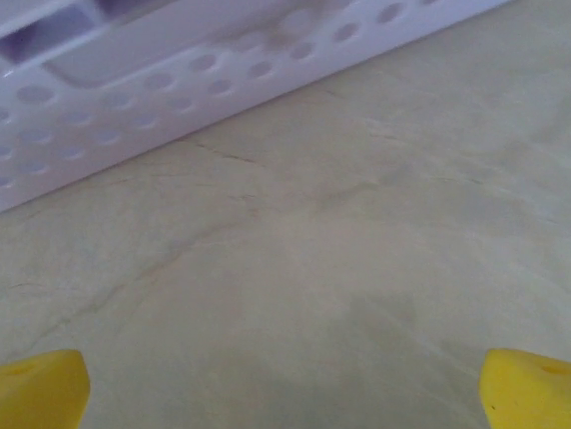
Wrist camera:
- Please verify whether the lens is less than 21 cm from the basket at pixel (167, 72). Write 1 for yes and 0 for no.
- 1
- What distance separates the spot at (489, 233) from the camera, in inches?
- roughly 4.9 in
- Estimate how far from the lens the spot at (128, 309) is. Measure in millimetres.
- roughly 142 mm
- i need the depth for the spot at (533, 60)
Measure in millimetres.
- roughly 138 mm
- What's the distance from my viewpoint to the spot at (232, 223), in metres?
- roughly 0.143 m
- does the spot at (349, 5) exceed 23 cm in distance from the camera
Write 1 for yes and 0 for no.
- 0
